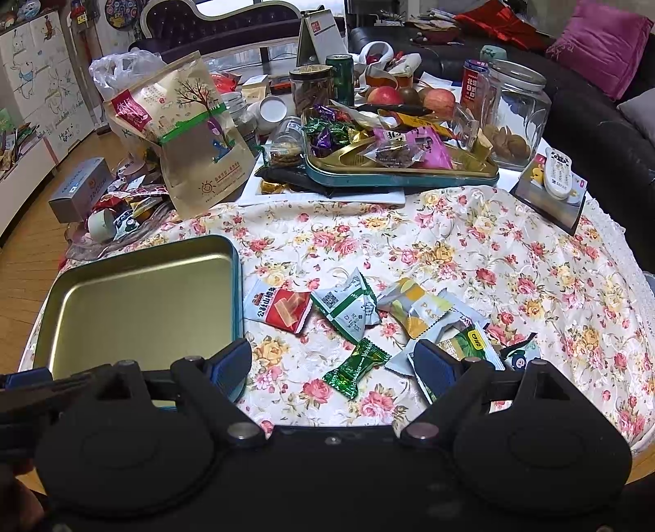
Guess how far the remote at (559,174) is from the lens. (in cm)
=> 34.2cm.
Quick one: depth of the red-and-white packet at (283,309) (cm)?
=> 29.0cm.
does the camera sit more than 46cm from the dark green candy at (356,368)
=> Nope.
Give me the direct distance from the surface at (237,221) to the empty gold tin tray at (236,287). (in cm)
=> 11.0cm.
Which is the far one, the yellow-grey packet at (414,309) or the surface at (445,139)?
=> The surface at (445,139).
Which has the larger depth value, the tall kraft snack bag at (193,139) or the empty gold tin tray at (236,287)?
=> The tall kraft snack bag.
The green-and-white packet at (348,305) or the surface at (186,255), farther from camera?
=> The surface at (186,255).
